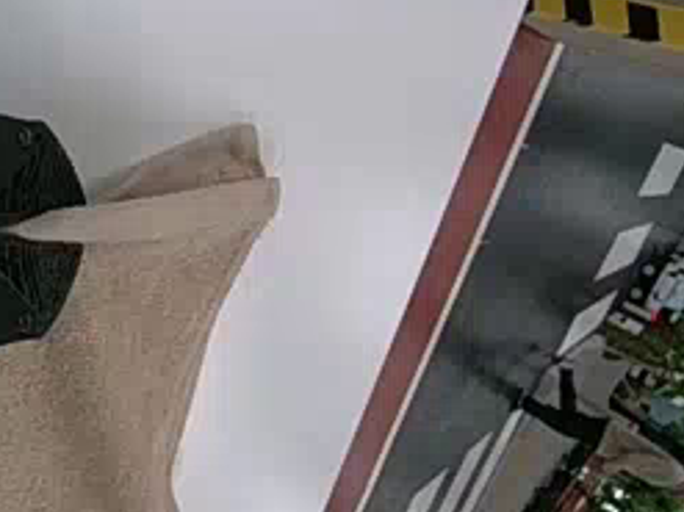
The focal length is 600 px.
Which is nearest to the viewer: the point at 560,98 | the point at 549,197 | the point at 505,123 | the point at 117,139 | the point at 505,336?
the point at 117,139

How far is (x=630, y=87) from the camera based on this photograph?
13.338 feet

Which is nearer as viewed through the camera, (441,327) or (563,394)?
(441,327)

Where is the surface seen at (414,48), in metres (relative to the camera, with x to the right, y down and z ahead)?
(0.039, -0.115, 0.331)

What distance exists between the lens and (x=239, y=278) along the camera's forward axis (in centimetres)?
30.5

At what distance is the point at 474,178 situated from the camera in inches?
110.11

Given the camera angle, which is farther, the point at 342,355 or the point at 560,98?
the point at 560,98

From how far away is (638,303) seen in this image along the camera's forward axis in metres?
8.569

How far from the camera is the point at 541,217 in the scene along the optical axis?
3.833 metres

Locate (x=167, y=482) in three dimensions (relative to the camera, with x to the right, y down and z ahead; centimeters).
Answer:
(-9.5, 12.3, 32.3)

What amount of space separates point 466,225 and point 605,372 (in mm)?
6554

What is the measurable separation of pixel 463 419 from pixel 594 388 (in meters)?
4.563

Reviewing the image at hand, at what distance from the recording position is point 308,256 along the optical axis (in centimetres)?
34.5

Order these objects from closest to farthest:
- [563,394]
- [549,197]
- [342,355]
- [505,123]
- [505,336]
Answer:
[342,355] → [505,123] → [549,197] → [505,336] → [563,394]

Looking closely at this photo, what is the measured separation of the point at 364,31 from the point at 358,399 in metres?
0.308

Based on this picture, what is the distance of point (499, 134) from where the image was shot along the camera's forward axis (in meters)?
2.769

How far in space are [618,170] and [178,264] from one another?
5152 millimetres

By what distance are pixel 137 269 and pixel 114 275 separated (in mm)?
10

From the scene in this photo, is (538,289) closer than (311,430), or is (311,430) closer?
(311,430)

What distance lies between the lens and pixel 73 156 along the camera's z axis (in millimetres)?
203

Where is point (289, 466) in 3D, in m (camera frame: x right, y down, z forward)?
(-0.041, 0.158, 0.456)

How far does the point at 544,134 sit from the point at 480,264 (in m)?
0.761

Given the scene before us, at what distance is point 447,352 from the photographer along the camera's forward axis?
11.918 ft
